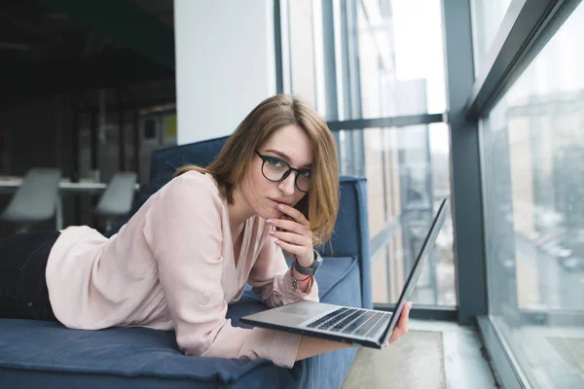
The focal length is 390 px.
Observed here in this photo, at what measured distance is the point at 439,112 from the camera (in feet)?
7.69

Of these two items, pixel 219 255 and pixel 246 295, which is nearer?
pixel 219 255

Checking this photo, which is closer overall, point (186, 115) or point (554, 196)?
point (554, 196)

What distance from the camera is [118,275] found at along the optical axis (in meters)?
0.99

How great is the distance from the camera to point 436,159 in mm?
2363

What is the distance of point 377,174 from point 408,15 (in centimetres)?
101

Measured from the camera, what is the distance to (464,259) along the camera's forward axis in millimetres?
2170

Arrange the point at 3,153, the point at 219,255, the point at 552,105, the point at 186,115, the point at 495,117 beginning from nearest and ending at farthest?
the point at 219,255 < the point at 552,105 < the point at 495,117 < the point at 186,115 < the point at 3,153

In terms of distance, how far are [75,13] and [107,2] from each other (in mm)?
418

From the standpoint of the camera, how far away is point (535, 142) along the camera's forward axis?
1153 millimetres

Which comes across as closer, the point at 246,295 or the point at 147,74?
the point at 246,295

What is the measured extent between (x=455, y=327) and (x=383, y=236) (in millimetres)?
647

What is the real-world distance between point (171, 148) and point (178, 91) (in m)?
0.95

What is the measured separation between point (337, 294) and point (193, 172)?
25.4 inches

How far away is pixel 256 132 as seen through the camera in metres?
0.98

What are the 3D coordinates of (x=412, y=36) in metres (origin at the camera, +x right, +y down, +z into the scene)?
(0.74, -0.98, 2.43)

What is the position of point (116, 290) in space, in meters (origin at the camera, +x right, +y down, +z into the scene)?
(-0.44, 0.24, 0.98)

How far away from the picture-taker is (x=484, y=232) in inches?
84.4

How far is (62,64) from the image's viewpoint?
260 inches

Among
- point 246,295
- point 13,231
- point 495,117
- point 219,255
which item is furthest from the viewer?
point 13,231

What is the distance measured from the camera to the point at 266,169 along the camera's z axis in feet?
3.17

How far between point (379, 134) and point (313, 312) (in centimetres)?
183

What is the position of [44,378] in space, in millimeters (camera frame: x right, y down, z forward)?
(-443, 330, 702)
